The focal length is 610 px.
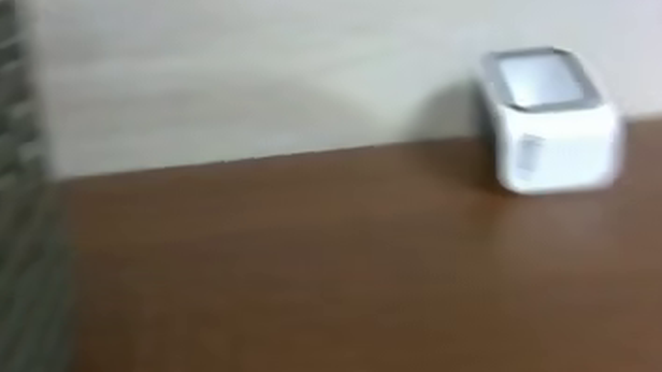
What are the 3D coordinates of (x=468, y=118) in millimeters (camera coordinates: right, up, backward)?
(136, 66, -642)

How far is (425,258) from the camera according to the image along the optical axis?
44.7 cm

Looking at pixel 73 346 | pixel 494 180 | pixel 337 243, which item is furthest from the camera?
pixel 494 180

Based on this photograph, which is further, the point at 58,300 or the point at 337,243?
the point at 337,243

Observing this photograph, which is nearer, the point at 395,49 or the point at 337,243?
the point at 337,243

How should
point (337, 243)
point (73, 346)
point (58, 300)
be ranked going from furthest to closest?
point (337, 243) → point (73, 346) → point (58, 300)

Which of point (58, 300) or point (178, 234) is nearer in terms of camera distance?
point (58, 300)

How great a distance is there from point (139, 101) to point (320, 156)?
0.618 ft

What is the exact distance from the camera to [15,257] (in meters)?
0.269

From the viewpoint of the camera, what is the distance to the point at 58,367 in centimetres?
33.4

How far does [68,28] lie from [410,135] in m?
0.349

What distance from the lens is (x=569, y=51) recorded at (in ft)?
1.881

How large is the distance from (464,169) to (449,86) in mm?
94

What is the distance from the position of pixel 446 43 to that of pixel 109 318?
40.1 cm

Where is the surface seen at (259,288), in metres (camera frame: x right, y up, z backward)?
(-0.051, -0.073, -0.422)

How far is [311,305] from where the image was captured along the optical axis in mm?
402

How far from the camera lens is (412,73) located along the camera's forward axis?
2.016 ft

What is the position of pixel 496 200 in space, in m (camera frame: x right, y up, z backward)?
(0.134, -0.014, -0.520)

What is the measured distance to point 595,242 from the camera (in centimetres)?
45.9

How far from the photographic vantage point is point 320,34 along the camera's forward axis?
1.926ft

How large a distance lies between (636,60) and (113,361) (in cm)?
56.0

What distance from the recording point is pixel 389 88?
0.618 meters

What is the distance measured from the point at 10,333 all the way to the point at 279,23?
0.398 meters
